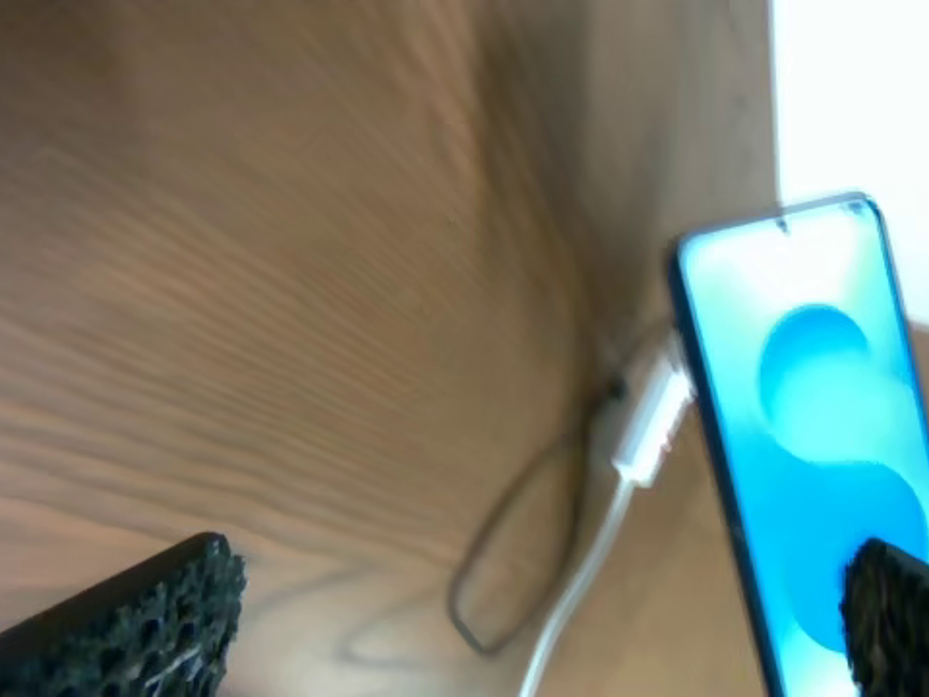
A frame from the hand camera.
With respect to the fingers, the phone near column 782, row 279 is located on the right.
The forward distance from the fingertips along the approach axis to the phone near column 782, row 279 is 9 cm.
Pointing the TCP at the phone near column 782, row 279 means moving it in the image up.
